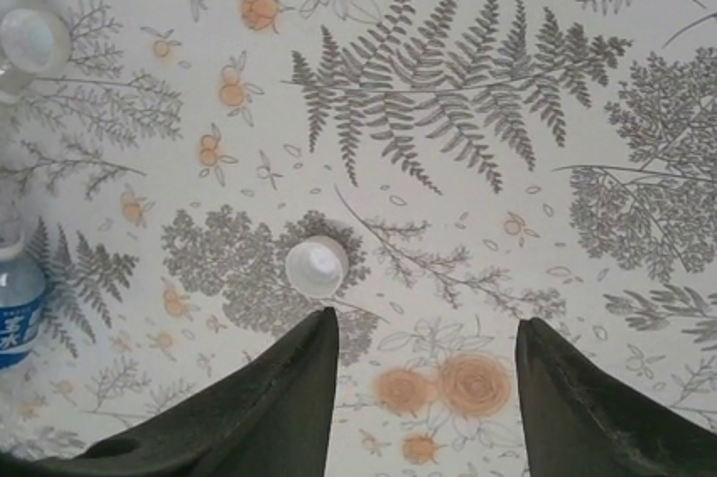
what sideways direction should the fern-and-flower printed cloth @ (653, 113) move in to be centred in the image horizontally? left
relative to the fern-and-flower printed cloth @ (653, 113), is the frosted cap @ (316, 265) left or right in the picture? left
To get the frosted cap @ (316, 265) to the fern-and-flower printed cloth @ (653, 113), which way does it have to go in the frame: down or up? up
